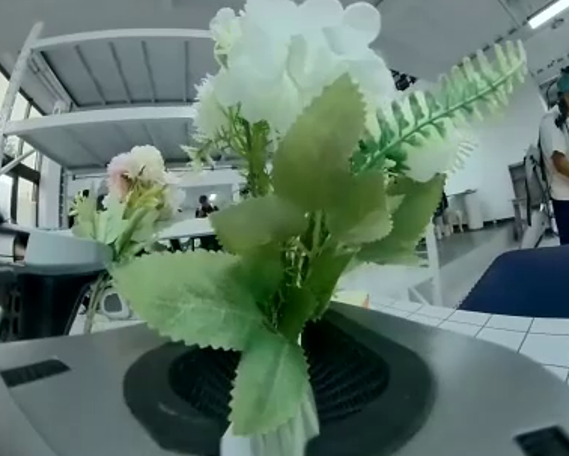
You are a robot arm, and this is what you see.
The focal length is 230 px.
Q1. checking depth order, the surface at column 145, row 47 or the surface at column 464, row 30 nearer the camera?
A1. surface at column 145, row 47

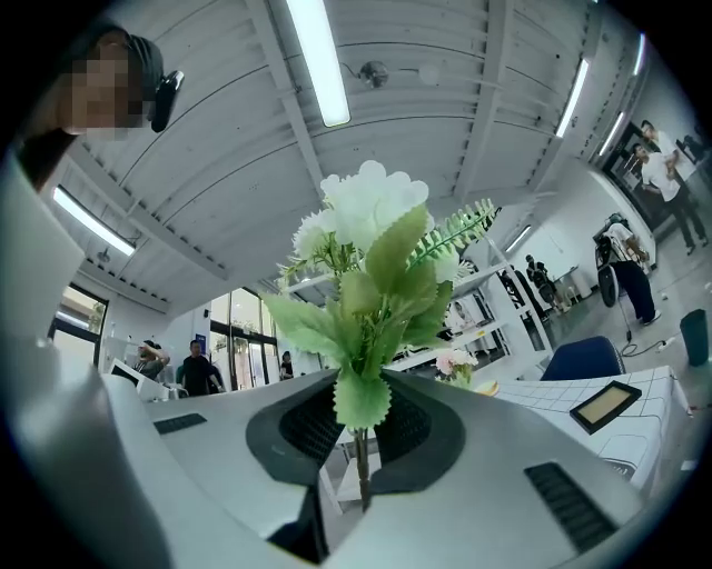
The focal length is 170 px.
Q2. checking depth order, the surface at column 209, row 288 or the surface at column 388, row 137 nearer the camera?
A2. surface at column 388, row 137

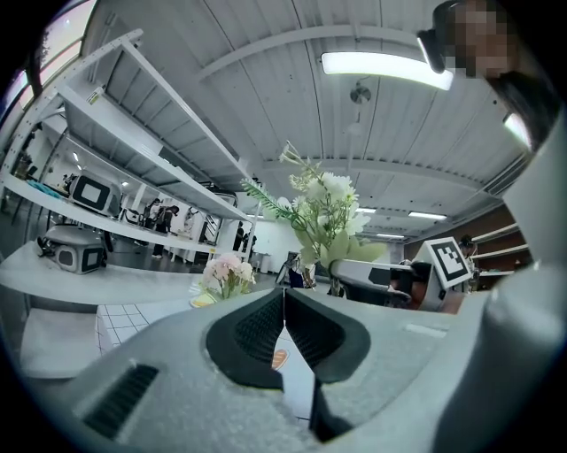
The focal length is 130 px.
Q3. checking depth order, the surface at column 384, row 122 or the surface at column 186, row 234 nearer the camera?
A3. surface at column 384, row 122

